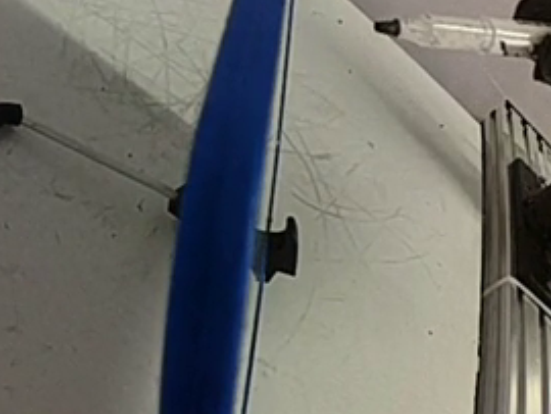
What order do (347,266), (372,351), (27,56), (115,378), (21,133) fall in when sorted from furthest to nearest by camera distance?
(347,266)
(372,351)
(27,56)
(21,133)
(115,378)

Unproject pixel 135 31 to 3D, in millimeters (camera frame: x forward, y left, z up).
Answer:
(426, 88, 112)

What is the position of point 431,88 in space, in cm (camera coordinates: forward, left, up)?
(71.2, -16.5, 12.2)

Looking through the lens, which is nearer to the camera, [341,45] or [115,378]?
[115,378]

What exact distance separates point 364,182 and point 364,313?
4.76 inches

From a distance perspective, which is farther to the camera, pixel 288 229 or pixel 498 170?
pixel 498 170

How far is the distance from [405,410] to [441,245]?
171mm

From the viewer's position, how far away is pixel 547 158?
0.77m

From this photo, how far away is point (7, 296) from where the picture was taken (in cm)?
26.1

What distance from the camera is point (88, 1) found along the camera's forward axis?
1.352 ft

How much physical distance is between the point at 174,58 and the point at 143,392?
233 mm

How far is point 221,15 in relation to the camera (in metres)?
0.51

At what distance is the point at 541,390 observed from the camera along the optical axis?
469 millimetres

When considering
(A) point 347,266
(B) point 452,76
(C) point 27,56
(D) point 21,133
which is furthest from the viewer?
(B) point 452,76

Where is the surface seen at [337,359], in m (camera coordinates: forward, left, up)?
(0.369, -0.034, -0.082)

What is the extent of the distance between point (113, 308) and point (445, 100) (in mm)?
519

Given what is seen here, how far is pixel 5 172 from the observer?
294 millimetres

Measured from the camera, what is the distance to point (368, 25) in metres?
0.70

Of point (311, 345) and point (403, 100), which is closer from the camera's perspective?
point (311, 345)

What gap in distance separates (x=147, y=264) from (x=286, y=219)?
11.3 centimetres

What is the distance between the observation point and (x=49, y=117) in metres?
0.33

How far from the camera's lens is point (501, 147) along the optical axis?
0.70 meters

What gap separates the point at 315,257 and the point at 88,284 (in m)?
0.16
